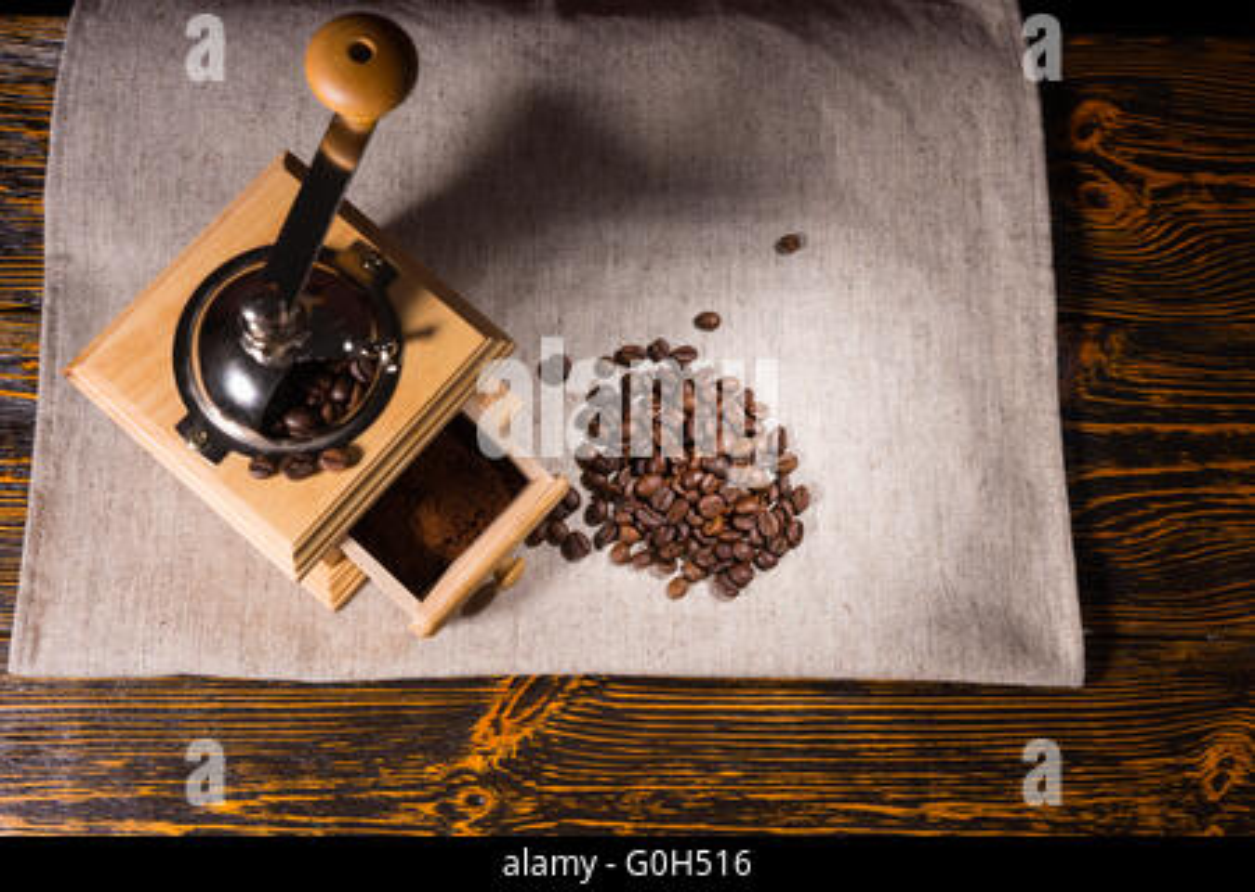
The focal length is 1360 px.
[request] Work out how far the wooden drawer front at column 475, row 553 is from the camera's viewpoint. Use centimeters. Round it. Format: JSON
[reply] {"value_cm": 51}
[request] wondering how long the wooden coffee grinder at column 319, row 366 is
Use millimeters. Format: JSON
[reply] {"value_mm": 205}
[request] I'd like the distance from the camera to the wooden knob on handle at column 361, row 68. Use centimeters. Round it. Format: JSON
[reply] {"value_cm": 38}
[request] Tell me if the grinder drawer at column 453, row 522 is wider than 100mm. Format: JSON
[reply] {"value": false}
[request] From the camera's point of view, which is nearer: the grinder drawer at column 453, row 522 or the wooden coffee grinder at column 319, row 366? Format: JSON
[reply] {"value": "wooden coffee grinder"}
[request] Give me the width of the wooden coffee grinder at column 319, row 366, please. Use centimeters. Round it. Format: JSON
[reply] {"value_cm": 14}
